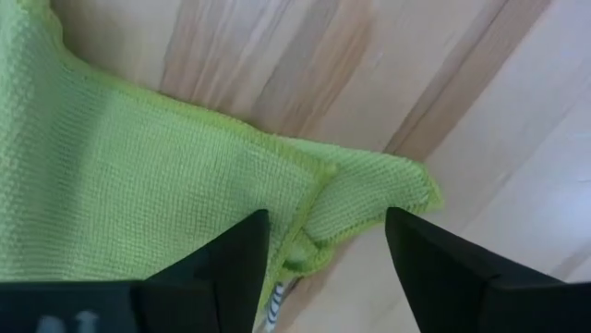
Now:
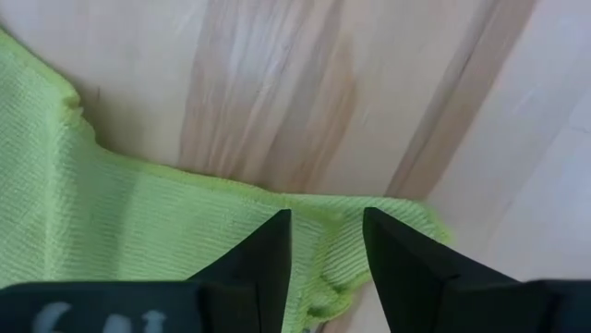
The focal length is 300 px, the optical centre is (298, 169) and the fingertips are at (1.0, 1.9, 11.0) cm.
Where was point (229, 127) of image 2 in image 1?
[224, 50]
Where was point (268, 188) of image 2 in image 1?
[258, 125]
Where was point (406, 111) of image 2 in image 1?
[421, 62]
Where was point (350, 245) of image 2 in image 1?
[339, 199]
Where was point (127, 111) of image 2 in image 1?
[106, 16]
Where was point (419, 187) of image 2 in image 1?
[420, 146]
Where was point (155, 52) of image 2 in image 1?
out of view
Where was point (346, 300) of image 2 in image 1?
[326, 255]
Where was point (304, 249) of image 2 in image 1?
[288, 197]
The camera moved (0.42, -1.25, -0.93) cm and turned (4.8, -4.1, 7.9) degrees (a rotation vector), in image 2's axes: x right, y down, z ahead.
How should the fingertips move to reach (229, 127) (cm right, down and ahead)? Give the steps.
In image 1: (224, 50)
Lens distortion: small
With the camera's turn undone = (224, 50) rotated by (-4.8, 4.1, -7.9) degrees = (235, 89)
Disparity in y = 89 − 127 = -38 px
Pixels from centre = 89 − 169 = -80 px
Depth = (focal length × move down − pixels from centre × move ahead) ÷ disparity = (300 × (-1.25) − (-80) × (-0.93)) ÷ (-38) = (-375 − 74.4) ÷ (-38) = -449.4 ÷ (-38) = 11.8 cm
Right of the camera = (x − centre x) × depth ÷ focal length = (229 − 298) × 11.8 ÷ 300 = -2.7 cm
Down from the camera = (y − centre y) × depth ÷ focal length = (127 − 169) × 11.8 ÷ 300 = -1.7 cm
From the fingertips = (right, down, depth) − fingertips = (-2.7, -1.7, 11.8) − (1.0, 1.9, 11.0) = (-3.7, -3.6, 0.8) cm
Between the fingers? no
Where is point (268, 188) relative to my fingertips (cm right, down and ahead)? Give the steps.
In image 1: (258, 125)
Lens distortion: small
With the camera's turn undone = (258, 125) rotated by (-4.8, 4.1, -7.9) degrees = (276, 155)
Disparity in y = 155 − 188 = -33 px
Pixels from centre = 155 − 169 = -14 px
Depth = (focal length × move down − pixels from centre × move ahead) ÷ disparity = (300 × (-1.25) − (-14) × (-0.93)) ÷ (-33) = (-375 − 13.02) ÷ (-33) = -388.02 ÷ (-33) = 11.8 cm
Right of the camera = (x − centre x) × depth ÷ focal length = (268 − 298) × 11.8 ÷ 300 = -1.2 cm
Down from the camera = (y − centre y) × depth ÷ focal length = (188 − 169) × 11.8 ÷ 300 = 0.7 cm
From the fingertips = (right, down, depth) − fingertips = (-1.2, 0.7, 11.8) − (1.0, 1.9, 11.0) = (-2.2, -1.2, 0.8) cm
Between the fingers? maybe
